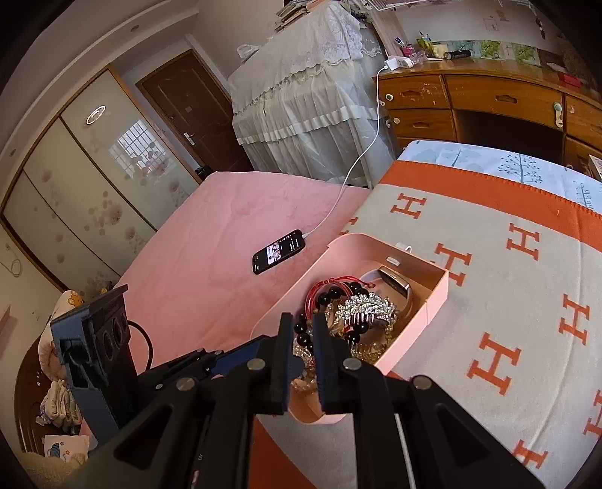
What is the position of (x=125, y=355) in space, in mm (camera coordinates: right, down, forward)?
(-122, 66, 114)

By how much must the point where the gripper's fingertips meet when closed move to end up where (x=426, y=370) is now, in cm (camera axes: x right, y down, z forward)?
(11.0, 6.3, 3.8)

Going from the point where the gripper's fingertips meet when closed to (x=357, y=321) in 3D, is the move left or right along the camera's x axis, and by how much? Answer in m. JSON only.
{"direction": "right", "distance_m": 0.049}

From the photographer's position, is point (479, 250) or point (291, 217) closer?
point (479, 250)

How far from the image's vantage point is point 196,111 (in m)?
2.316

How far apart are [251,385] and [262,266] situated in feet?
1.798

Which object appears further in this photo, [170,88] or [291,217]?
[170,88]

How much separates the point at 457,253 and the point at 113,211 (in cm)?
265.3

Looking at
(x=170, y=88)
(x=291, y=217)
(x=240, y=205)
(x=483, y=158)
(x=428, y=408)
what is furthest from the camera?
(x=170, y=88)

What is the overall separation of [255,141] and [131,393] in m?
2.035

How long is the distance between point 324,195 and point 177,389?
0.660m

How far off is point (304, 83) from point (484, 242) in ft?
4.107

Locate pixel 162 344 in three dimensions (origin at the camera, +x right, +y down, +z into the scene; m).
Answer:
(-0.462, 0.283, 0.624)

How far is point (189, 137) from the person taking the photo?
7.906 feet

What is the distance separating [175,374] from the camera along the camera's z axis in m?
0.154

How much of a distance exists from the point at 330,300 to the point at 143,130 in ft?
8.462

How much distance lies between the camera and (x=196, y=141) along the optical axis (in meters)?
2.486

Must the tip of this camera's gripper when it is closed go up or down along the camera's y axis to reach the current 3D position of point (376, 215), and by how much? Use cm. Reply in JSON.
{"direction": "up", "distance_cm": 10.0}

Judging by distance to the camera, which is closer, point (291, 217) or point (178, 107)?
point (291, 217)

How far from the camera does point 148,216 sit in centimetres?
202.5

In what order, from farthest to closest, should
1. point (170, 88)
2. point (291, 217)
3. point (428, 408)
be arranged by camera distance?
point (170, 88), point (291, 217), point (428, 408)

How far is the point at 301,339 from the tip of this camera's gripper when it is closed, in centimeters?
11.2

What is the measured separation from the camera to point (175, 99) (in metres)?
2.078

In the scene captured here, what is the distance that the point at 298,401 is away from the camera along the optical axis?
19.1cm

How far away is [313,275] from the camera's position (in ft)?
0.844

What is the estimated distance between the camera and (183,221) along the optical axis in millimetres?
1296

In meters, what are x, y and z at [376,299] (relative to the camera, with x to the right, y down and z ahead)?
(0.067, 0.037, 0.199)
